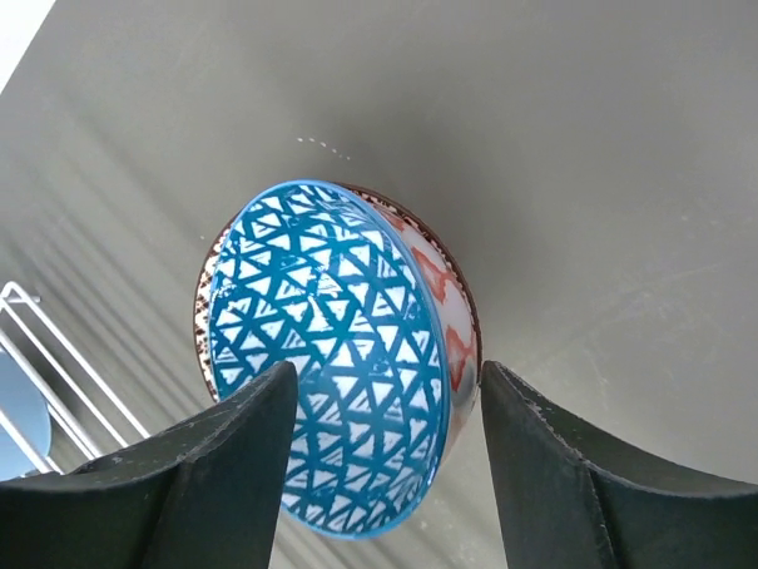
> What is the depth gap between the gripper fingertips and the dish rack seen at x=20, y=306, along the approach direction only?
approximately 0.112 meters
> What's the sideways correction so the jaws line up with the dish rack?
left: 0.230 meters
